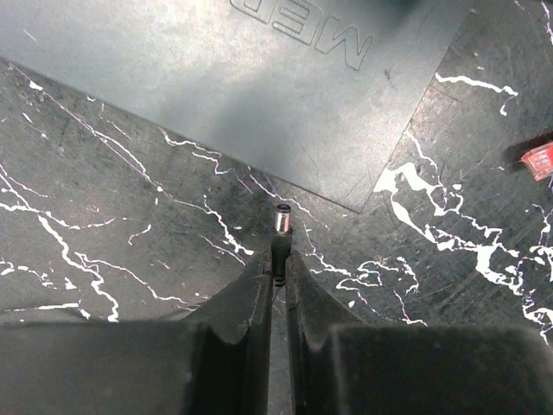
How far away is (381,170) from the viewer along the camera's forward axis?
0.132 m

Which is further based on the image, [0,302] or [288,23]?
[0,302]

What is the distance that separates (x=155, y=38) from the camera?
0.118 metres

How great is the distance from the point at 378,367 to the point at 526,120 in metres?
0.166

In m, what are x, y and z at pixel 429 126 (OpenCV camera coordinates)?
(0.063, -0.034, 0.154)

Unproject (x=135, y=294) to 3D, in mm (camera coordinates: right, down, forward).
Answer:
(-63, 39, 169)

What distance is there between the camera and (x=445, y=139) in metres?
0.155

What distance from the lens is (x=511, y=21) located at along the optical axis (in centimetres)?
14.3

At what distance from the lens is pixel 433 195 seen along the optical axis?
0.533 feet

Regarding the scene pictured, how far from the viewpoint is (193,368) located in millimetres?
32

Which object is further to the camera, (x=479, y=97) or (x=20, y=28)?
(x=479, y=97)

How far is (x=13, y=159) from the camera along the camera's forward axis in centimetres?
14.9

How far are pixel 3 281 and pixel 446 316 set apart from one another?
20.5 centimetres

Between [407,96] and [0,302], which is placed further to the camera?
[0,302]

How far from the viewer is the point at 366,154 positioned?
13.0 centimetres

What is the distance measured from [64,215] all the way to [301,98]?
109 millimetres

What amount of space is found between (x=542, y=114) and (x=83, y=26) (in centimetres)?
17.7

